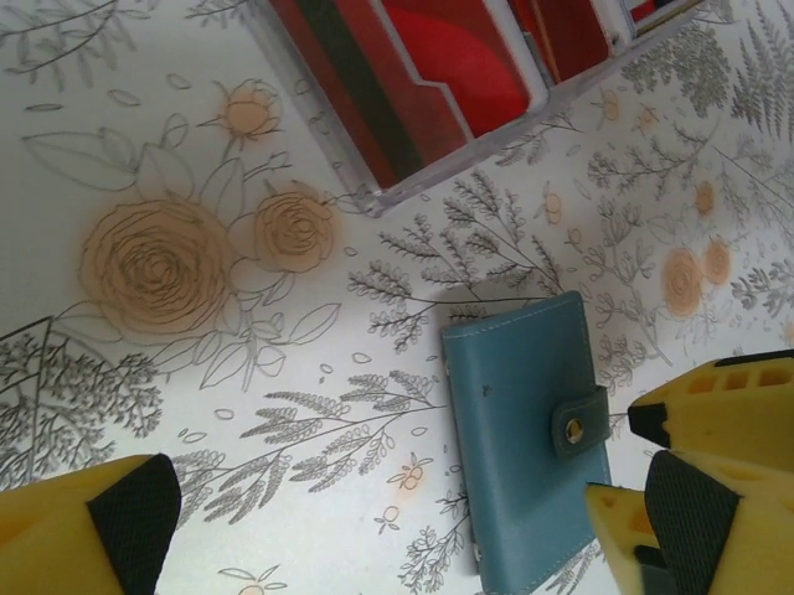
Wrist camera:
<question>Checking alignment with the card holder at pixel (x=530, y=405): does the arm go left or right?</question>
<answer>right</answer>
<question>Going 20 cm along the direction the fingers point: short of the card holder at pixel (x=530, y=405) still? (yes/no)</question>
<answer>no</answer>
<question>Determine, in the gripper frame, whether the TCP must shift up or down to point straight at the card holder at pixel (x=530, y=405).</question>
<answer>down</answer>
